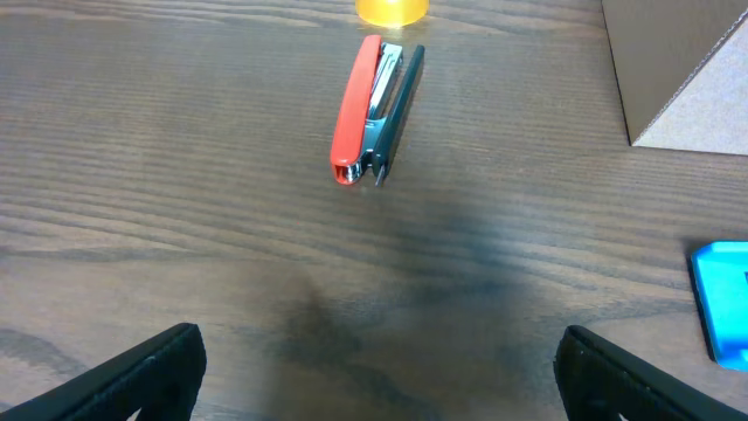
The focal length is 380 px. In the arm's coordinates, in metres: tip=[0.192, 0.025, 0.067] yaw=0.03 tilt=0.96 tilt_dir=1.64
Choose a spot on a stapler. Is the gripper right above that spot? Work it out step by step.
Stapler: pixel (367, 132)
Going straight down, the gripper lands at: (383, 377)
Error right in the image ≈ -0.008 m
Error up in the image ≈ 0.119 m
Image right, in the arm's axes = (cos(yaw), sin(yaw)) = (cos(0.03), sin(0.03)) = (1.000, 0.030)
Image up, in the arm's axes = (-sin(yaw), cos(yaw)) = (-0.030, 1.000)
Move = error right × image right + error up × image up = -0.008 × (1.000, 0.030) + 0.119 × (-0.030, 1.000) = (-0.012, 0.119) m
Goal = tip + move = (0.192, 0.025) + (-0.012, 0.119) = (0.180, 0.144) m
Distance to move = √((-0.012)² + 0.119²) = 0.120 m
Lined up (within 0.02 m)? 0.120 ≥ 0.02, so no
